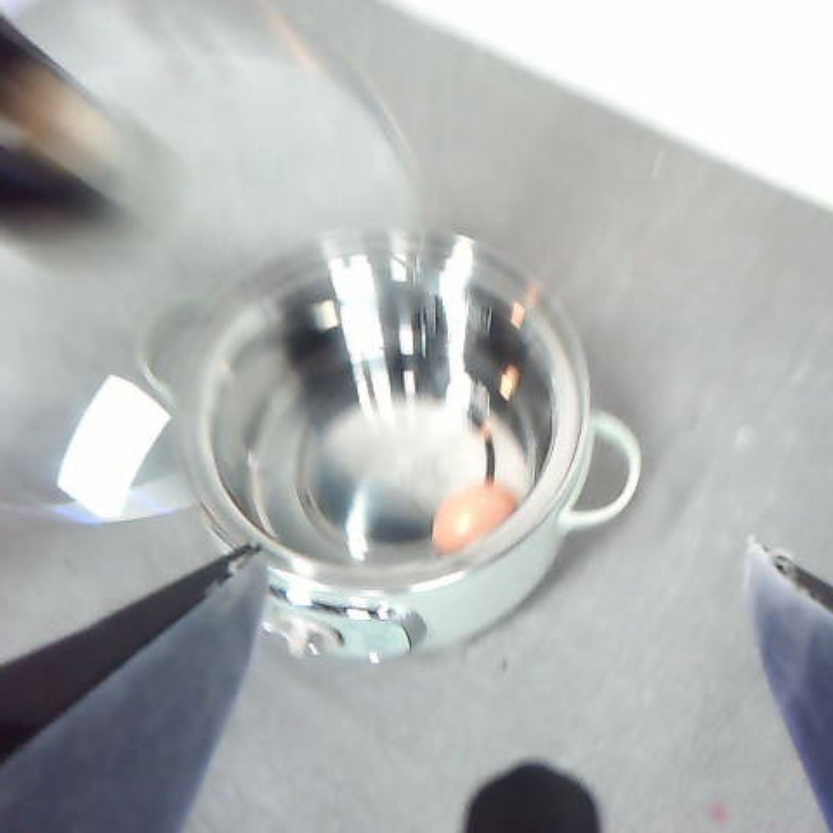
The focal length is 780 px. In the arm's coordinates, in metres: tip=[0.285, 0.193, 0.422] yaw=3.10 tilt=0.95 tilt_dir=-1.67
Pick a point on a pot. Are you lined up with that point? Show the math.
Pot: pixel (493, 601)
Spot straight below the gripper: (458, 819)
Gap right in the picture ≈ 0.013 m
Gap up in the picture ≈ 0.108 m
Picture right, in the arm's axes = (cos(yaw), sin(yaw)) = (cos(3.10), sin(3.10)) = (-0.999, 0.042)
Picture up, in the arm's axes = (-sin(yaw), cos(yaw)) = (-0.042, -0.999)
Move = gap right · picture right + gap up · picture up = 0.013 · (-0.999, 0.042) + 0.108 · (-0.042, -0.999) = (-0.018, -0.107) m
Target = tip + move = (0.285, 0.193) + (-0.018, -0.107) = (0.267, 0.086) m
Distance to move = √((-0.018)² + (-0.107)²) = 0.109 m
Lined up (within 0.02 m)? 0.109 ≥ 0.02, so no
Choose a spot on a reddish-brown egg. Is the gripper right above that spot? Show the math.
Reddish-brown egg: pixel (474, 514)
Spot straight below the gripper: (458, 819)
Gap right in the picture ≈ -0.001 m
Gap up in the picture ≈ 0.150 m
Picture right, in the arm's axes = (cos(yaw), sin(yaw)) = (cos(3.10), sin(3.10)) = (-0.999, 0.042)
Picture up, in the arm's axes = (-sin(yaw), cos(yaw)) = (-0.042, -0.999)
Move = gap right · picture right + gap up · picture up = -0.001 · (-0.999, 0.042) + 0.150 · (-0.042, -0.999) = (-0.005, -0.150) m
Target = tip + move = (0.285, 0.193) + (-0.005, -0.150) = (0.280, 0.043) m
Distance to move = √((-0.005)² + (-0.150)²) = 0.150 m
Lined up (within 0.02 m)? 0.150 ≥ 0.02, so no
